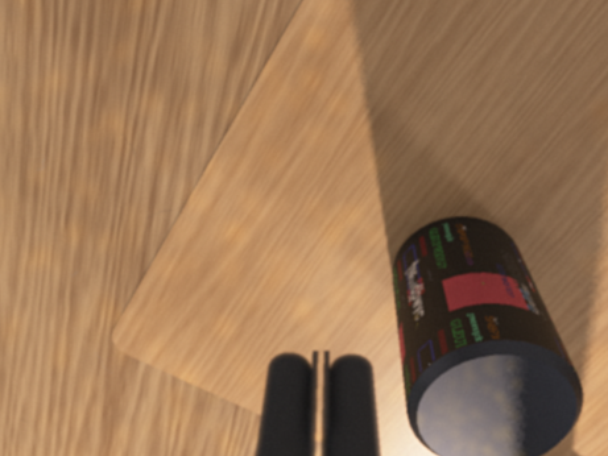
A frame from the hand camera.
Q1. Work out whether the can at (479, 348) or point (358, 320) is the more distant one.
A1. Point (358, 320), it's more distant.

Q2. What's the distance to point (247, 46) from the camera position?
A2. 29.0 centimetres, roughly.

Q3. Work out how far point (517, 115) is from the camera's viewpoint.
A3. I'd say 29.7 centimetres.

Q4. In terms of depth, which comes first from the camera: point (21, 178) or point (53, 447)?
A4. It looks like point (21, 178) is nearer.

